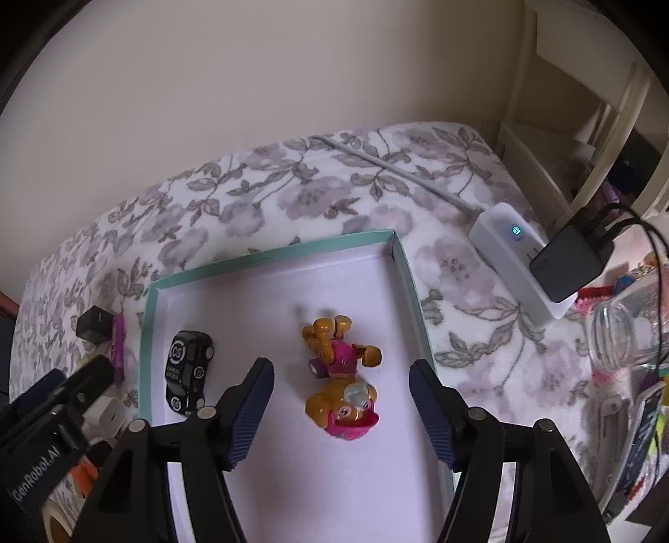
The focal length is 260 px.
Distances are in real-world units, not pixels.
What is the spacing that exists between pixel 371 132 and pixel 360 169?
0.088 m

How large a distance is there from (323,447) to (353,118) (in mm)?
395

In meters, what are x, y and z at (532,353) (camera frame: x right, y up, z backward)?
(0.162, -0.049, -0.168)

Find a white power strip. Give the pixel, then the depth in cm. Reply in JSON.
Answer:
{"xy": [514, 259], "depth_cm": 17.5}

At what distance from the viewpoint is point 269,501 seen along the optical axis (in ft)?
0.468

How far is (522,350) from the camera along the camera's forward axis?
0.171 m

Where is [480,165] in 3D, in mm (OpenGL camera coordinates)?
(179, 163, -261)

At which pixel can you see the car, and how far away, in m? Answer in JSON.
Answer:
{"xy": [186, 372], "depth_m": 0.166}

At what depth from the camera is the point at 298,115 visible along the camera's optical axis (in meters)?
0.297

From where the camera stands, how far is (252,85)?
243 mm

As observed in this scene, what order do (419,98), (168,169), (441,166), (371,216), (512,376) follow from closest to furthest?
(512,376)
(371,216)
(441,166)
(419,98)
(168,169)

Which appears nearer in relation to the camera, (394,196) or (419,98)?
(394,196)

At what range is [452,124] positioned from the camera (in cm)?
29.5

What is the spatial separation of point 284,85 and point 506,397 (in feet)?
1.389

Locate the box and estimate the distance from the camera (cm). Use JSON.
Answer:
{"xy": [272, 257], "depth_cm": 20.4}

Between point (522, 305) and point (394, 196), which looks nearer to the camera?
point (522, 305)

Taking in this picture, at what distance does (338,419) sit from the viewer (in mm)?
137

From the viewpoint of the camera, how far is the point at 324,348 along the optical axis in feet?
0.495

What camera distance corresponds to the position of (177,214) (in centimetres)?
27.6

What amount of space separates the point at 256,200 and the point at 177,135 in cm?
20.2
